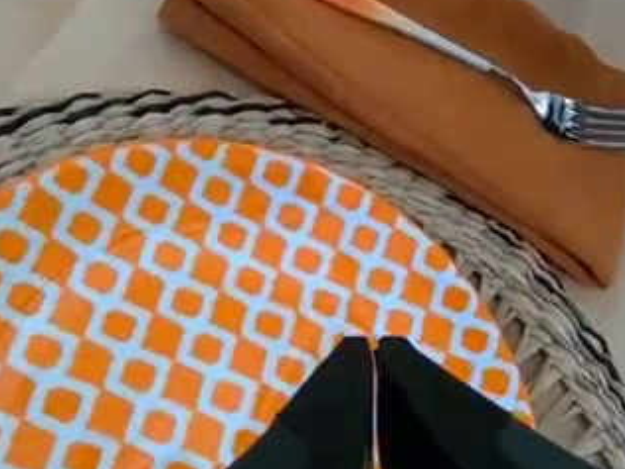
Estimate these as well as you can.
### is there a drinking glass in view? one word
No

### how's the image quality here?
Evenly lit but a bit soft and blurry.

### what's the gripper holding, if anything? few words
nothing visible, jaws look closed

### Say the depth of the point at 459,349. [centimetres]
22.8 cm

